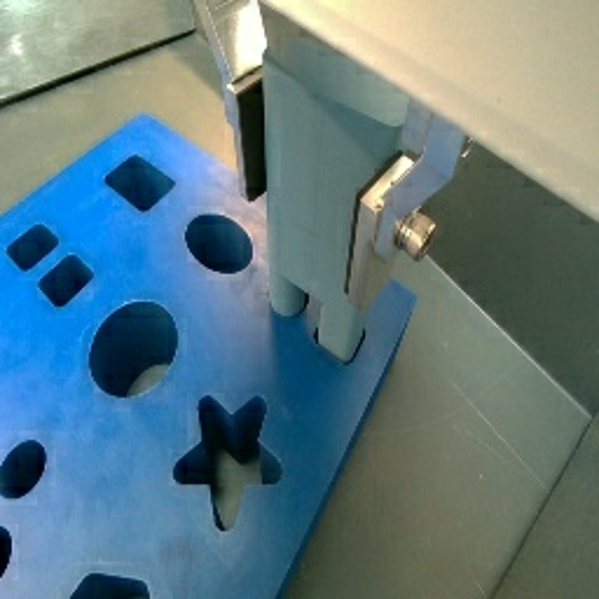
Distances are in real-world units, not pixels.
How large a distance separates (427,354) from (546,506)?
0.09 m

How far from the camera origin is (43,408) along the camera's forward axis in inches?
6.59

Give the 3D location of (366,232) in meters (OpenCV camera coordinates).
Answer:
(0.024, -0.016, 0.120)

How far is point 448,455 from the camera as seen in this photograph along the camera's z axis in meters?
0.21

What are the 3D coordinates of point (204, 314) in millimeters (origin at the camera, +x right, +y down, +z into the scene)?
(-48, 6, 197)

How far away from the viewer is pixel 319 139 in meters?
0.13

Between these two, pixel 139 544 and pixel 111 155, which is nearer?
pixel 139 544

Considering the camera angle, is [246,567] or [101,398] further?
[101,398]

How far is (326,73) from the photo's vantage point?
0.372ft

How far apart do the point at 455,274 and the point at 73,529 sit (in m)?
0.26

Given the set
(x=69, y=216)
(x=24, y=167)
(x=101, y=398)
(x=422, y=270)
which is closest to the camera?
(x=101, y=398)

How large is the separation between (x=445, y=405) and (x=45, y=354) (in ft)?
0.74

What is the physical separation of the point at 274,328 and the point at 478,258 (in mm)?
159

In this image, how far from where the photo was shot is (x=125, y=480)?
0.15 metres

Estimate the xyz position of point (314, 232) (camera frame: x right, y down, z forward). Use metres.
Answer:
(0.009, -0.021, 0.150)

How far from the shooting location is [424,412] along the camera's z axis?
22.5cm

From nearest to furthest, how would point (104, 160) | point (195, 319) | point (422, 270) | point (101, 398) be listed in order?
1. point (101, 398)
2. point (195, 319)
3. point (104, 160)
4. point (422, 270)

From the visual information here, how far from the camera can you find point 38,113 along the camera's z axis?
0.36 m

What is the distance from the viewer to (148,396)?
17.4cm

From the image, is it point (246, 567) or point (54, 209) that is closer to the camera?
point (246, 567)

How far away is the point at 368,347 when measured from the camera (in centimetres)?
19.2

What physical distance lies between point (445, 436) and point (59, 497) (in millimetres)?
200
